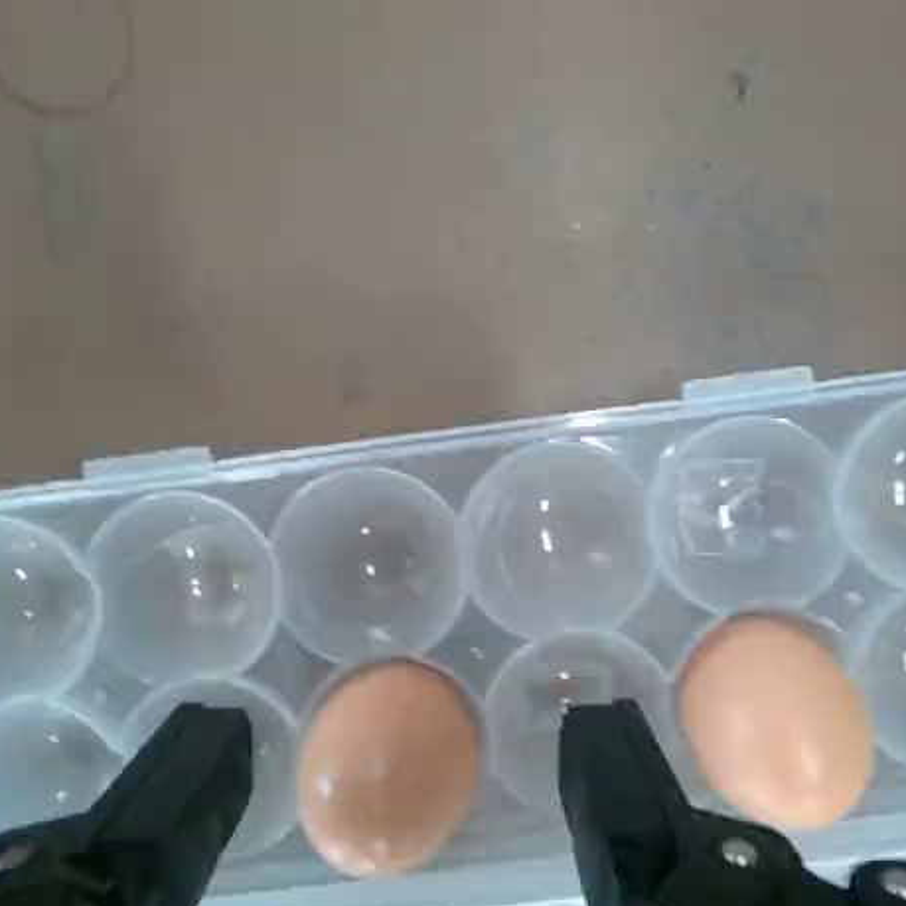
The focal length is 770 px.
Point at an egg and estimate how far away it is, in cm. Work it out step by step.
Location: (389, 751)
Opposite edges: (388, 662), (388, 875)
Span in the image = 875 - 662 = 213 px
Physical span ≈ 4.9 cm
Depth = focal length · physical span / span in the image = 770 · 4.9 / 213 = 17.7 cm
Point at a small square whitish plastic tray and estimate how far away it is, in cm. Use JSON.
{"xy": [553, 561], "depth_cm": 20.2}
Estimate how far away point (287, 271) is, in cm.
21.2
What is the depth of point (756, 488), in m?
0.20
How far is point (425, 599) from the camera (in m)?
0.20
